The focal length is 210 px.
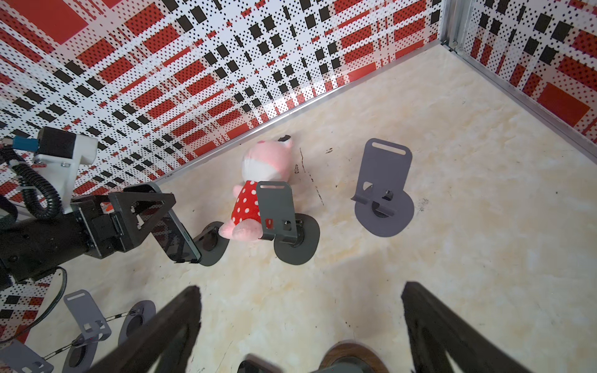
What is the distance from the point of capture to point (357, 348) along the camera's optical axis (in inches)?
10.04

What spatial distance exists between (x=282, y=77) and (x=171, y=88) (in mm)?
254

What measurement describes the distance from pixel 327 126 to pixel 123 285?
1.816 feet

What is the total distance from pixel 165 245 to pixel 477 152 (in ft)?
1.721

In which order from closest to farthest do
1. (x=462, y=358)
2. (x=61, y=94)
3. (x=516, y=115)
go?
(x=462, y=358), (x=516, y=115), (x=61, y=94)

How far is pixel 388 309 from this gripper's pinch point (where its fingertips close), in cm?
23.0

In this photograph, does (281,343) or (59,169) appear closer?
(59,169)

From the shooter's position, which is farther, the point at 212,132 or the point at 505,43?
the point at 212,132

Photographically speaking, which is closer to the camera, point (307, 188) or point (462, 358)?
point (462, 358)

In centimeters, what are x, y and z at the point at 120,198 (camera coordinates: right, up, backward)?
(-21.3, -1.8, -24.4)

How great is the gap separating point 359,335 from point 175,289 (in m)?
0.347

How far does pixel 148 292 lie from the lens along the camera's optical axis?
422 mm

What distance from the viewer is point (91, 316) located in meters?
0.333

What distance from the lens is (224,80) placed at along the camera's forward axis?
0.486 m

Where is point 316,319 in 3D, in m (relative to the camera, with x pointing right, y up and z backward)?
(0.019, -0.180, -0.292)

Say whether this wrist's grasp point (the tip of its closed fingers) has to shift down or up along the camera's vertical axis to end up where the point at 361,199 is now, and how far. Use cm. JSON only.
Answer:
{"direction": "up", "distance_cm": 2.8}

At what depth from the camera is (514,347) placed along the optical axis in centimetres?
21.4

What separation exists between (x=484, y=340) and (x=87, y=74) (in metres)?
0.638

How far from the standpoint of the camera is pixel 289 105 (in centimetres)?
56.3

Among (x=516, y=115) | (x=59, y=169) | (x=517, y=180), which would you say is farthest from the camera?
(x=516, y=115)

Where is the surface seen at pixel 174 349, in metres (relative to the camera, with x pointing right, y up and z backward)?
(-0.049, -0.061, -0.080)

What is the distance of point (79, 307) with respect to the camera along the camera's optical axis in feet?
1.089

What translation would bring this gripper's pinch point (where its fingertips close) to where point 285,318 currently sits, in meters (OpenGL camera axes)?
(-0.024, -0.137, -0.212)

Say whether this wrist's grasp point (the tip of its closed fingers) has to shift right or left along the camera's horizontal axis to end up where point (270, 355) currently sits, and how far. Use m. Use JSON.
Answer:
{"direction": "left", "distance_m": 0.044}

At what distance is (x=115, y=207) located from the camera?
0.244 meters

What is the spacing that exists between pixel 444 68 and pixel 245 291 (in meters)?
0.545

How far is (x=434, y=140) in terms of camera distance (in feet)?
1.154
